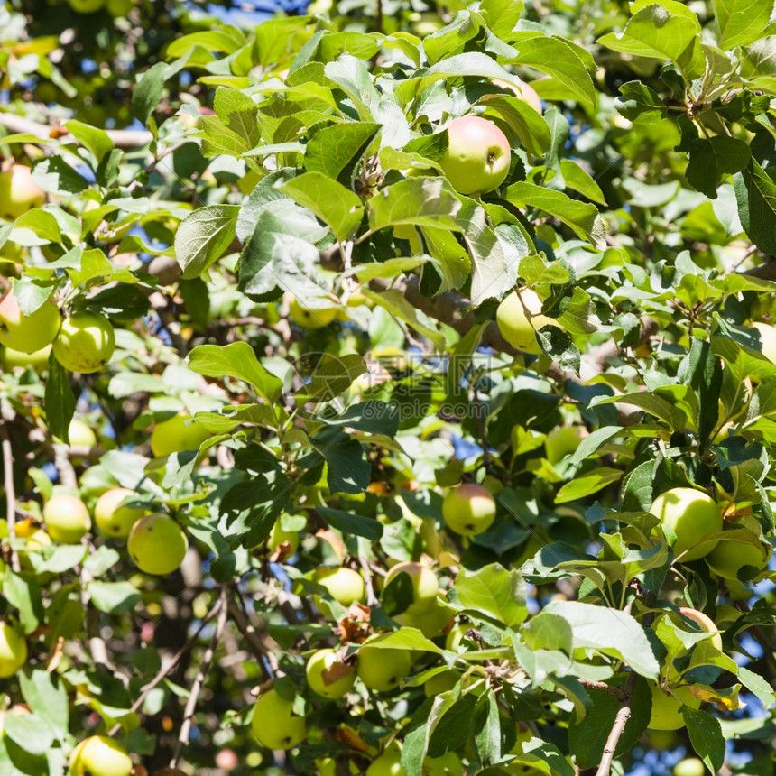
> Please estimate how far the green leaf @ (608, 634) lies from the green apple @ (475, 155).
0.367 m
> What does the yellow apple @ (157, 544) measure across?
0.059 m
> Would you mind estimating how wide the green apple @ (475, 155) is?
0.059 m
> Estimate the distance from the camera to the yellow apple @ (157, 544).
1.270 m
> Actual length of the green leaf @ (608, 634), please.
0.087 m
